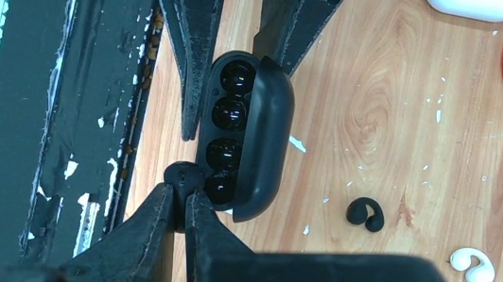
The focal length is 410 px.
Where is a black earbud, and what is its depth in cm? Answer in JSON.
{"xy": [358, 217], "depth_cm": 28.4}
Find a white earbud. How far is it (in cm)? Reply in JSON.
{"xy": [480, 273], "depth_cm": 27.3}
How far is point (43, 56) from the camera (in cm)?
32.0
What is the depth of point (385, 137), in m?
0.293
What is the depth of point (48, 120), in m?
0.318
